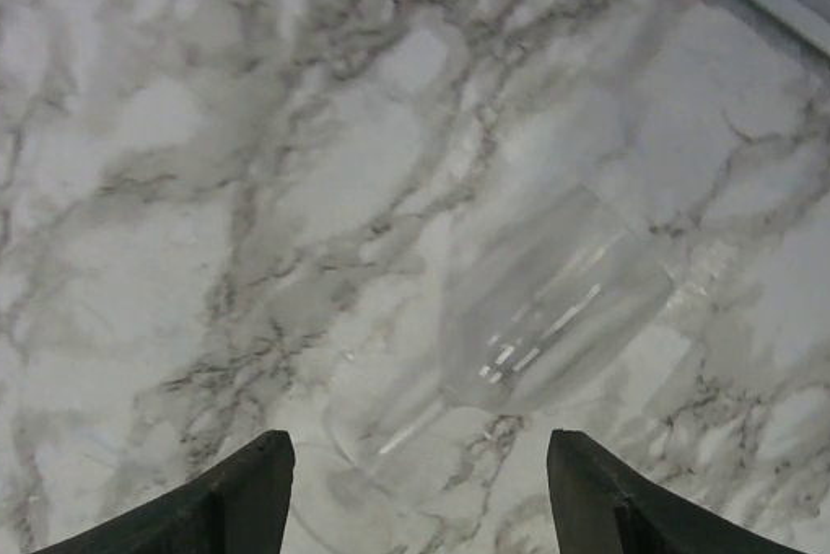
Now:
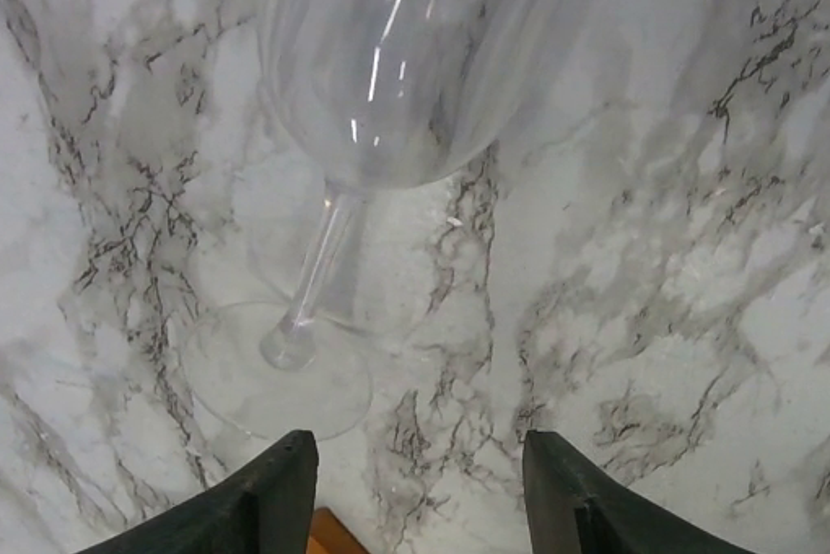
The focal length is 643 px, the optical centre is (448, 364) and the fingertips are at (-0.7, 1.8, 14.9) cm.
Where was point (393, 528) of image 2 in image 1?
out of view
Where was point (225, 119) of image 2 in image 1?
[358, 321]
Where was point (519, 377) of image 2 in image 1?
out of view
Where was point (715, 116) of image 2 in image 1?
[665, 424]
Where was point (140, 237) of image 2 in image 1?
[244, 370]
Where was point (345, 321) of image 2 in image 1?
[376, 479]
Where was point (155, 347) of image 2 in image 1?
[202, 454]
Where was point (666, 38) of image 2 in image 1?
[651, 374]
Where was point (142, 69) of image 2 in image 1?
[316, 271]
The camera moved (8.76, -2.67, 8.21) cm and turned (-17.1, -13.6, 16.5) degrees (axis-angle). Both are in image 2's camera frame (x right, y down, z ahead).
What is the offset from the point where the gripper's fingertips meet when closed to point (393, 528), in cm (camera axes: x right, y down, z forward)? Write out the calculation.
Match in image 1: out of view, so can't triangulate
Estimated depth: about 32.5 cm
Right of the camera = (x - centre x) * depth / focal length = (393 - 448) * 32.5 / 643 = -2.8 cm
Down from the camera = (y - centre y) * depth / focal length = (528 - 364) * 32.5 / 643 = 8.3 cm
From the fingertips = (right, down, depth) - fingertips = (-2.8, 8.3, 32.5) - (-0.7, 1.8, 14.9) = (-2.1, 6.5, 17.6) cm
Between the fingers? no
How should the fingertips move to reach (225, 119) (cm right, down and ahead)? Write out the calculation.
Match in image 1: (358, 321)
Lens distortion: small
Corrected for the turn = (358, 321) rotated by (17.1, 13.6, -16.5) degrees = (472, 128)
Disparity in x = 472 - 225 = 247 px
Pixels from centre = 472 - 448 = 24 px
Depth = (focal length * move right - pixels from centre * move ahead) / disparity = (643 * 8.76 - 24 * 8.21) / 247 = (5632.68 - 197.04) / 247 = 5435.64 / 247 = 22.0 cm
Right of the camera = (x - centre x) * depth / focal length = (225 - 448) * 22.0 / 643 = -7.6 cm
Down from the camera = (y - centre y) * depth / focal length = (119 - 364) * 22.0 / 643 = -8.4 cm
From the fingertips = (right, down, depth) - fingertips = (-7.6, -8.4, 22.0) - (-0.7, 1.8, 14.9) = (-6.9, -10.2, 7.1) cm
Between the fingers? no
